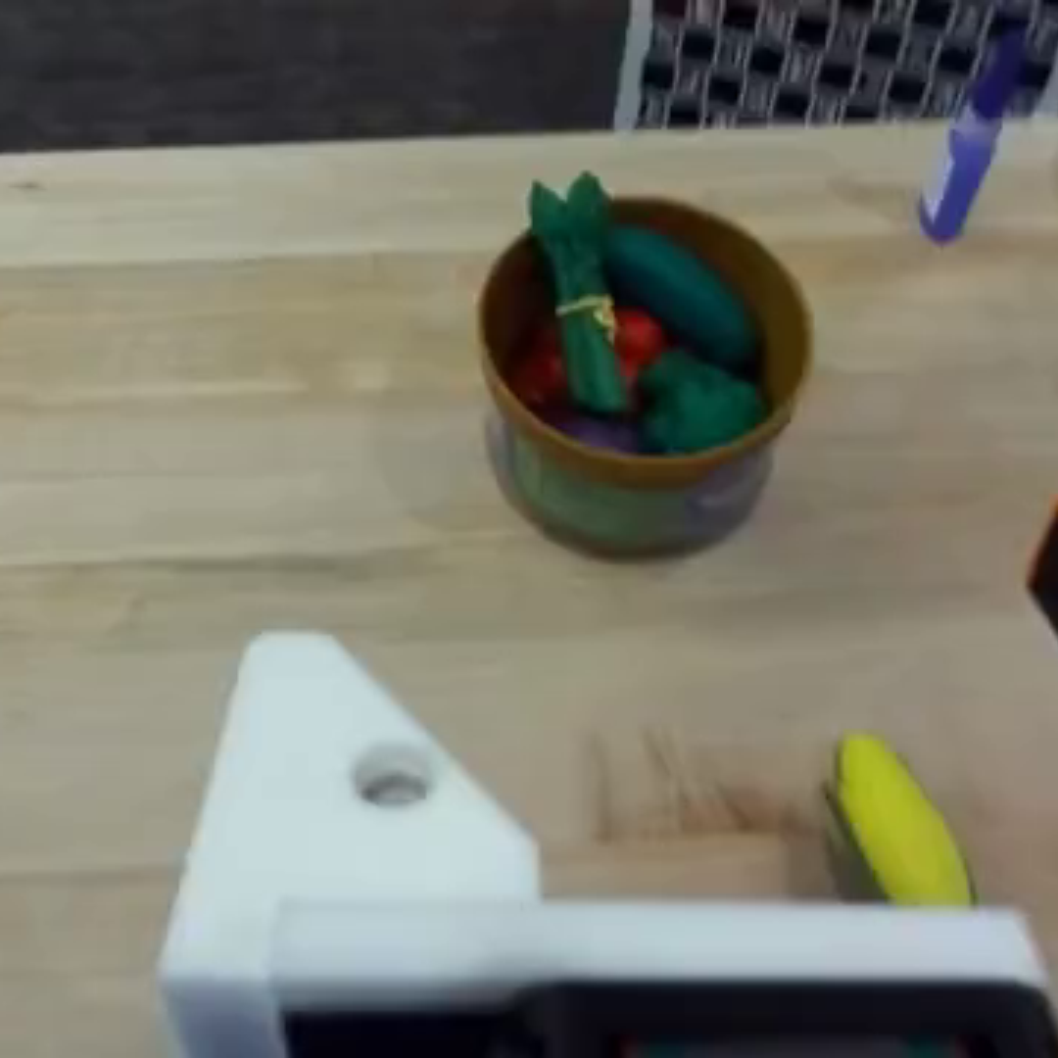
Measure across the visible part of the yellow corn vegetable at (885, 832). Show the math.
Physical size ≈ 3.8 cm
Edge pixels: (855, 851), (933, 804)
Apparent size = √((933 − 855)² + (851 − 804)²) = 91 px
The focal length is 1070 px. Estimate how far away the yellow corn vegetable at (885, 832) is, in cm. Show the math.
Distance from the camera = focal length × physical size ÷ apparent size = 1070 × 3.8 ÷ 91 = 44.7 cm
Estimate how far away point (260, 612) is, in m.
0.515
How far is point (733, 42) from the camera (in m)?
1.371
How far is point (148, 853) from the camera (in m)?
0.448
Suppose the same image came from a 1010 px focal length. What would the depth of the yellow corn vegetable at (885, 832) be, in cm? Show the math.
Distance from the camera = focal length × physical size ÷ apparent size = 1010 × 3.8 ÷ 91 = 42.2 cm
